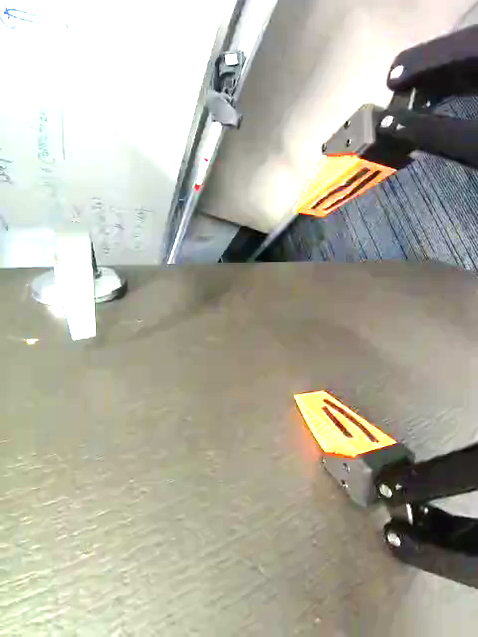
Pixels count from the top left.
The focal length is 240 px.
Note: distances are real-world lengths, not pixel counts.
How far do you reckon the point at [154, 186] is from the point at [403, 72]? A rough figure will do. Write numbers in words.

Ninety centimetres.

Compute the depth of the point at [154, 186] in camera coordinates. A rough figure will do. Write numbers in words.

Eighty-three centimetres.

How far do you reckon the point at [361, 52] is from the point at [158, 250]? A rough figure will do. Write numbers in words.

One hundred six centimetres.

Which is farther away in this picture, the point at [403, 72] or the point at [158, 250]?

The point at [158, 250].

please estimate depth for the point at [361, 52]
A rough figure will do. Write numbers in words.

Sixty-eight centimetres.

